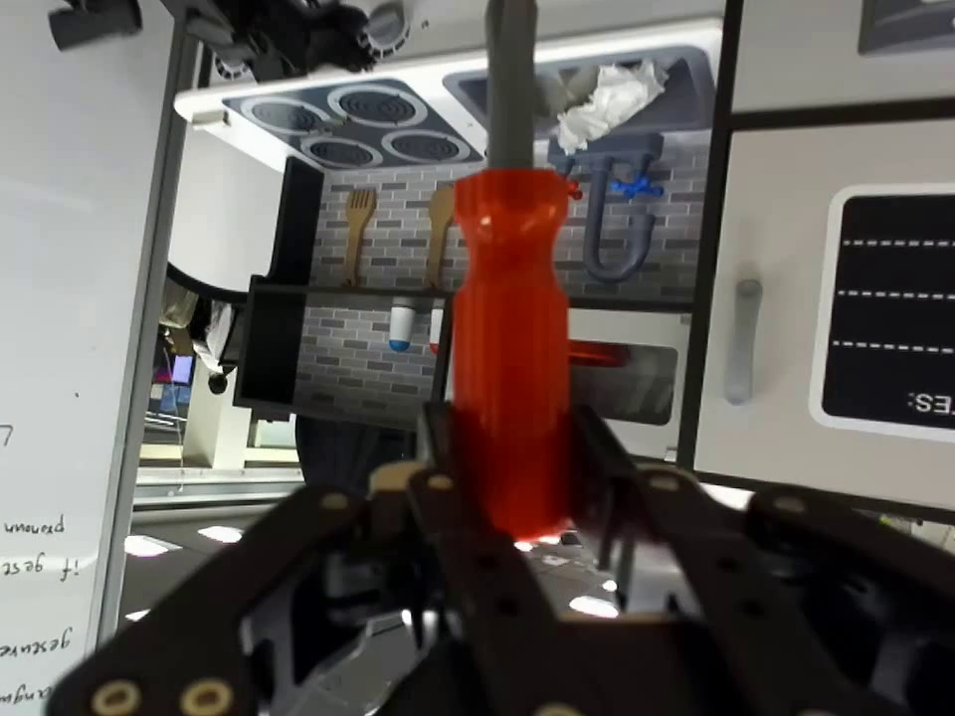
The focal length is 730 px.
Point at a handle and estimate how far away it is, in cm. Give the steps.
Location: (737, 386)
Edges: (737, 405), (749, 279)
Apparent span = √((749 - 737)² + (405 - 279)²) = 127 px
Actual span ≈ 10.1 cm
Distance from the camera = focal length × actual span / apparent span = 730 × 10.1 / 127 = 58.1 cm
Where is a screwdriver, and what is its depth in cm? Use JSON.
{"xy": [512, 426], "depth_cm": 15.3}
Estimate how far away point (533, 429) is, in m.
0.154
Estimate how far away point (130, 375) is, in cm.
125.1
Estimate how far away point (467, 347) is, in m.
0.160
